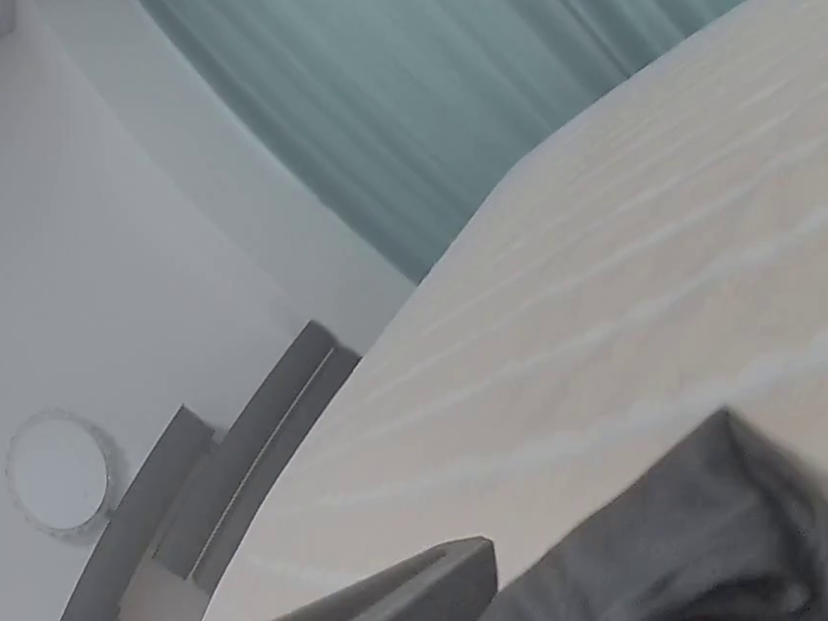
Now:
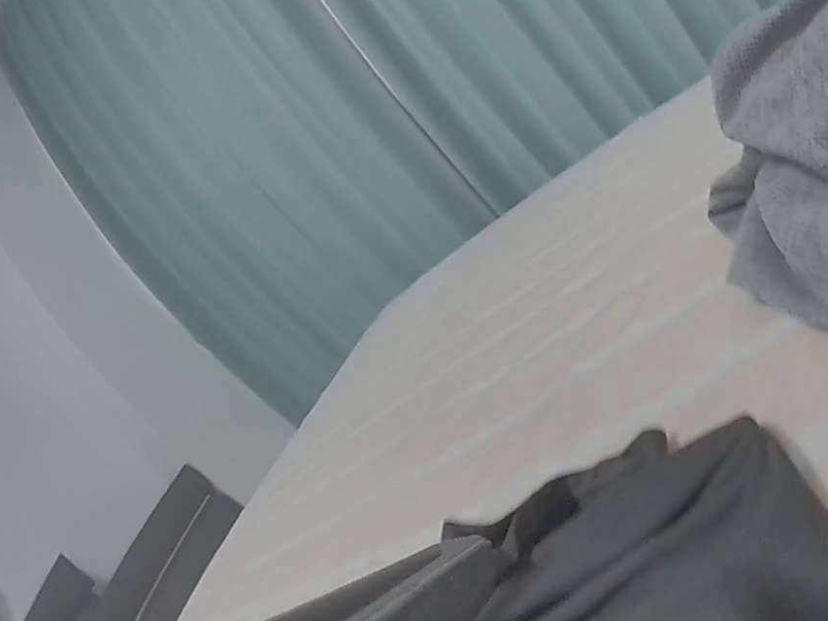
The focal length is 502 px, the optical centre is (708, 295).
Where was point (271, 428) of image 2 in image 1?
[392, 283]
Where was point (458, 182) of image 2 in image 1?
[590, 44]
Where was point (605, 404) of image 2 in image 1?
[827, 184]
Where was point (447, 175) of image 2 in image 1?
[578, 37]
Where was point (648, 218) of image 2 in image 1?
out of view
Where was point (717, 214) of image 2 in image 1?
out of view
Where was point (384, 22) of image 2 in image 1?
out of view
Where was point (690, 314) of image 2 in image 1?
out of view
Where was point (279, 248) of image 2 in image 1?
[406, 114]
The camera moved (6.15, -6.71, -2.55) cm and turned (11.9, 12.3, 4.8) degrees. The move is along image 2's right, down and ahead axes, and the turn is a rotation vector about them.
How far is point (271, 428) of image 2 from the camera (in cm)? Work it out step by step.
Match in image 1: (392, 283)
Lens distortion: too large to triangulate
Depth by eye: about 182.5 cm
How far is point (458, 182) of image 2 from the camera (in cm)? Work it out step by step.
Match in image 1: (590, 44)
Lens distortion: too large to triangulate
Depth by eye: about 145.4 cm
